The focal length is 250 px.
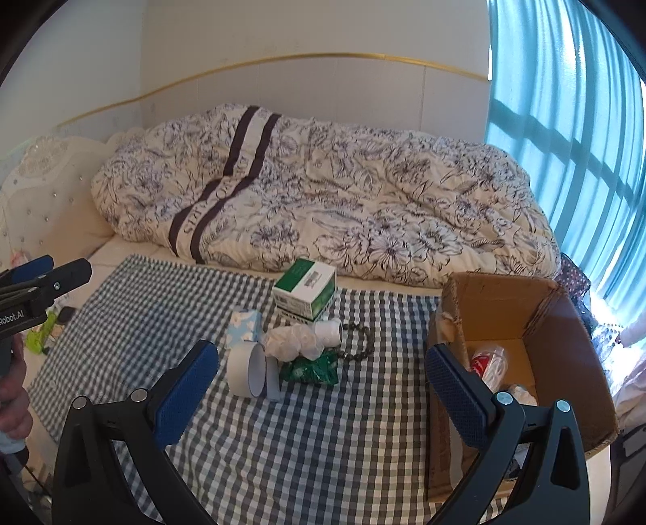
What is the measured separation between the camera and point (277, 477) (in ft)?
0.73

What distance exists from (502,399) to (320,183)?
27.62 inches

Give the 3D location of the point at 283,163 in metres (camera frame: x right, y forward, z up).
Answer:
(-0.133, 0.793, 0.370)

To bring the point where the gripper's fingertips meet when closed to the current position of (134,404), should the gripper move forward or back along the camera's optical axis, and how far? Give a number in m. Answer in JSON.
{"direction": "back", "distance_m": 0.073}

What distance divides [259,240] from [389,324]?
1.039 ft

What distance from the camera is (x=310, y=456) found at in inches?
9.86

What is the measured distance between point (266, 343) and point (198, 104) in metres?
1.38

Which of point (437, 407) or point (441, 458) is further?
point (437, 407)

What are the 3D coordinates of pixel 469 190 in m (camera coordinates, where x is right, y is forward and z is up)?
(0.386, 0.547, 0.212)

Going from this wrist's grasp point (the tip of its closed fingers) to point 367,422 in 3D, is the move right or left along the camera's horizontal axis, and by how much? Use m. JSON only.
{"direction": "right", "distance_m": 0.058}

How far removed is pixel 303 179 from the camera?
2.352 ft

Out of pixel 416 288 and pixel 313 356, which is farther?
pixel 416 288

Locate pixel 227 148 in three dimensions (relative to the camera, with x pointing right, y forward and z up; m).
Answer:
(-0.313, 0.711, 0.407)

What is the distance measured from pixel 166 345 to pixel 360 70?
1.20 m

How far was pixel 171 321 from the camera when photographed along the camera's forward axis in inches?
16.68

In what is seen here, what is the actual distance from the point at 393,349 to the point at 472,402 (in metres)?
0.32

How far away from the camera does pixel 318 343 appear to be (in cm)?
32.7

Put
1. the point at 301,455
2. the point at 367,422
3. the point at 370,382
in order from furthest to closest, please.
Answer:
1. the point at 370,382
2. the point at 367,422
3. the point at 301,455

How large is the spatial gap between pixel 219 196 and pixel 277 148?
11.05 inches

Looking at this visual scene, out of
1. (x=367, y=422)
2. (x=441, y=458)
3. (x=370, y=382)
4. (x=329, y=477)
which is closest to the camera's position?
(x=441, y=458)

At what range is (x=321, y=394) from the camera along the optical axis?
324 mm

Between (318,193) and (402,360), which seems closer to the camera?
(402,360)

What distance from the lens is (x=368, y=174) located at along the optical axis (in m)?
0.68

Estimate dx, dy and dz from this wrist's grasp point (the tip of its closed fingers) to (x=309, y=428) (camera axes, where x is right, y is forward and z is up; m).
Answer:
(-0.018, 0.153, -0.170)

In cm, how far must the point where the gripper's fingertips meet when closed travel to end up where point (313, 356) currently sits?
21.2

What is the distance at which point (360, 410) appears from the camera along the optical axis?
301mm

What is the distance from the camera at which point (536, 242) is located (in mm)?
396
